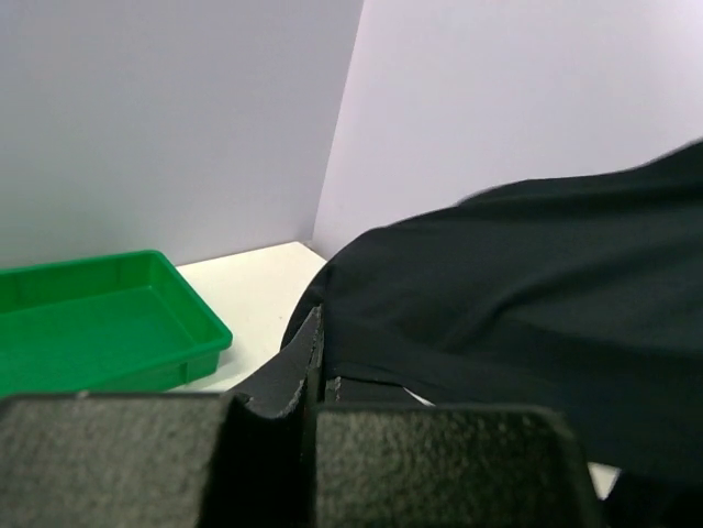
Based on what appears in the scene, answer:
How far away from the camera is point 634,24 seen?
20.74 inches

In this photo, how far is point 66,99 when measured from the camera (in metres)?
0.524

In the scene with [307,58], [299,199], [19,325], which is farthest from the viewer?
[299,199]

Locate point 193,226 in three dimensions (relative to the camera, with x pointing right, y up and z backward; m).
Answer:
(-0.272, 0.071, -0.748)

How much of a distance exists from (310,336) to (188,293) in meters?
0.535

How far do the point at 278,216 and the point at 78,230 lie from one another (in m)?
0.372

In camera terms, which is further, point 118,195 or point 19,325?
point 118,195

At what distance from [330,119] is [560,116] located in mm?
431

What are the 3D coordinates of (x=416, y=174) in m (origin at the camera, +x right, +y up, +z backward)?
(0.121, 0.167, -0.778)

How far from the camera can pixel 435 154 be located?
0.744 meters

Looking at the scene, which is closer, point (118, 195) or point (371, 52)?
point (118, 195)

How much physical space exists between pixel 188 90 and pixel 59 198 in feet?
0.761

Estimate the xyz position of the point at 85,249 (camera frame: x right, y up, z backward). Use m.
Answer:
(-0.391, 0.026, -0.629)

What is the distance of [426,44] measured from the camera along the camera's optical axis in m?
0.713

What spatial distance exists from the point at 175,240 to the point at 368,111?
0.427m

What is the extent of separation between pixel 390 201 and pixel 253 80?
32.4 cm

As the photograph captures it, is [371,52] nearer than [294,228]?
Yes

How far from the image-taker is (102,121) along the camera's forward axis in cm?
56.4

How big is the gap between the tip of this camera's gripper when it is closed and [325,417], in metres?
0.115

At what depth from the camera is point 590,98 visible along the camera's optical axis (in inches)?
22.60

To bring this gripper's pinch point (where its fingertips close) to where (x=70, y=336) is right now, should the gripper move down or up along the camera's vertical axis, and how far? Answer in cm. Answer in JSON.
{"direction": "down", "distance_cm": 7.2}

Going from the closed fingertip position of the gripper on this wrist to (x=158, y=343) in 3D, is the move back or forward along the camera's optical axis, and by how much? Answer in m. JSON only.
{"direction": "forward", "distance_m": 0.433}

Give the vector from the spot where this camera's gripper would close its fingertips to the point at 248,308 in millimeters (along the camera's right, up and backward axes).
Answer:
(-159, -50, -554)

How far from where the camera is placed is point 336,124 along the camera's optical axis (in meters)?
0.877

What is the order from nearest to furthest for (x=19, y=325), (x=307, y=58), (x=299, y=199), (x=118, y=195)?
(x=19, y=325)
(x=118, y=195)
(x=307, y=58)
(x=299, y=199)

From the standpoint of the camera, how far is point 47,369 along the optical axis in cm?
50.4

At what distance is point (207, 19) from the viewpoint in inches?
23.37
